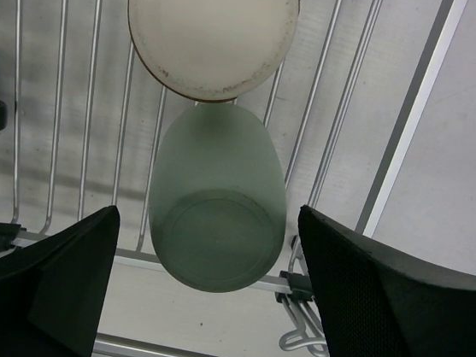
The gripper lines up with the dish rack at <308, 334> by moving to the right.
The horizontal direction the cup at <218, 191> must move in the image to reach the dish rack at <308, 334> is right.
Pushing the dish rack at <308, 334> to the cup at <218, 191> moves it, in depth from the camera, closer
